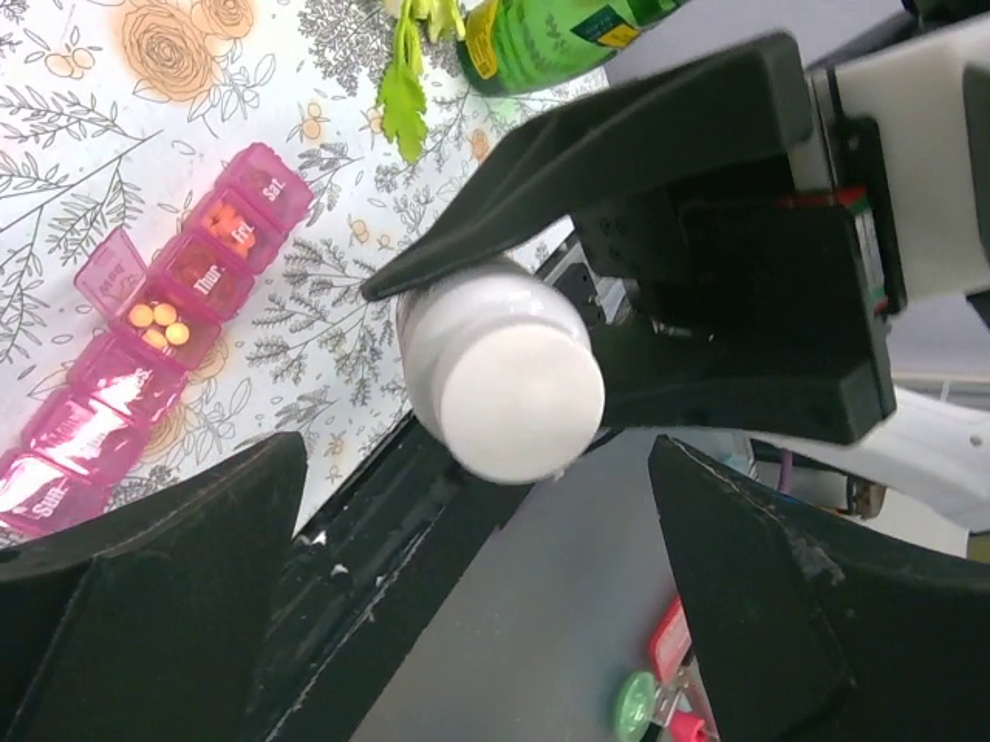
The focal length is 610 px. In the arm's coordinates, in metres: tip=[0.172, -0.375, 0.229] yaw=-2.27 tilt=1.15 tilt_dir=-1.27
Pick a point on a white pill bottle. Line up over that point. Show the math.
White pill bottle: at (503, 374)
Where the gripper would land: (477, 449)
Offset right in the image ≈ -0.008 m (as if seen from straight overhead; perspective puts the point's pixel right of the landing spot)
Offset up in the image ≈ 0.019 m
Image right, in the arm's axes = (cos(yaw), sin(yaw)) = (cos(-2.27), sin(-2.27)) = (-0.644, -0.765)
Image up, in the arm's axes = (-sin(yaw), cos(yaw)) = (0.765, -0.644)
Move = offset right × image right + offset up × image up = -0.008 × (-0.644, -0.765) + 0.019 × (0.765, -0.644) = (0.020, -0.006) m
New position = tip + move = (0.172, -0.375) + (0.020, -0.006) = (0.192, -0.381) m
Length of the move = √(0.020² + (-0.006)²) = 0.021 m
Lined up already (within 0.02 m)? 0.021 ≥ 0.02, so no
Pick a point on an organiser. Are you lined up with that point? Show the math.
Organiser: at (166, 308)
Where the gripper would land: (477, 449)
Offset right in the image ≈ 0.005 m (as if seen from straight overhead; perspective puts the point's pixel left of the landing spot)
Offset up in the image ≈ 0.050 m
Image right, in the arm's axes = (cos(yaw), sin(yaw)) = (cos(-2.27), sin(-2.27)) = (-0.644, -0.765)
Image up, in the arm's axes = (-sin(yaw), cos(yaw)) = (0.765, -0.644)
Move = offset right × image right + offset up × image up = 0.005 × (-0.644, -0.765) + 0.050 × (0.765, -0.644) = (0.035, -0.036) m
New position = tip + move = (0.172, -0.375) + (0.035, -0.036) = (0.207, -0.411) m
Length of the move = √(0.035² + (-0.036)²) = 0.050 m
Lined up (within 0.02 m)? 0.050 ≥ 0.02, so no
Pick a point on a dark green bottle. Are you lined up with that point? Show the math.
Dark green bottle: at (523, 45)
Where the gripper would land: (477, 449)
Offset right in the image ≈ 0.193 m
Offset up in the image ≈ 0.227 m
Image right, in the arm's axes = (cos(yaw), sin(yaw)) = (cos(-2.27), sin(-2.27)) = (-0.644, -0.765)
Image up, in the arm's axes = (-sin(yaw), cos(yaw)) = (0.765, -0.644)
Move = offset right × image right + offset up × image up = 0.193 × (-0.644, -0.765) + 0.227 × (0.765, -0.644) = (0.049, -0.294) m
New position = tip + move = (0.172, -0.375) + (0.049, -0.294) = (0.221, -0.669) m
Length of the move = √(0.049² + (-0.294)²) = 0.298 m
Lined up (within 0.02 m)? 0.298 ≥ 0.02, so no
